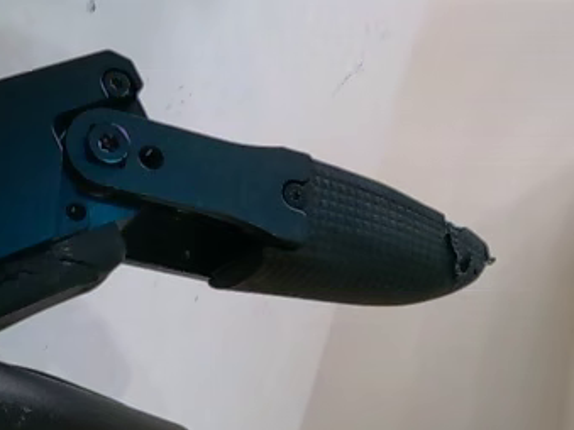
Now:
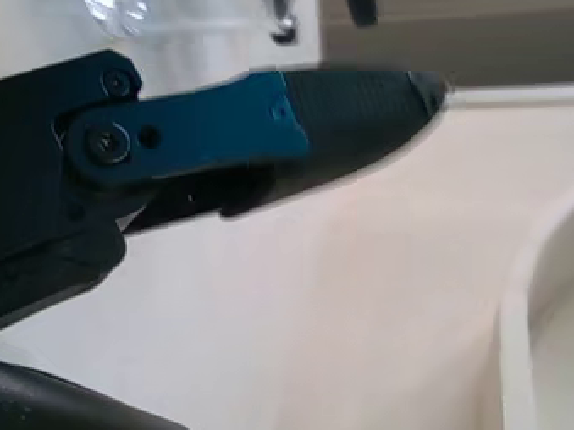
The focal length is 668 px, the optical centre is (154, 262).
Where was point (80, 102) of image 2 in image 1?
on the gripper
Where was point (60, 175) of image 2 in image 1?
moved
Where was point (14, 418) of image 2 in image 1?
on the gripper
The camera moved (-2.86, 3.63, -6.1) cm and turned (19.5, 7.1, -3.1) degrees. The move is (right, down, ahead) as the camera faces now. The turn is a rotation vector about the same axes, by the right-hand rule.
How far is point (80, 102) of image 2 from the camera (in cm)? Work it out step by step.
Same point in image 1: it moves with the camera, so can't triangulate
Depth by eye ≈ 8.7 cm
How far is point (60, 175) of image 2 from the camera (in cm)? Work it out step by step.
Same point in image 1: it moved, so can't triangulate
Depth by eye ≈ 8.5 cm
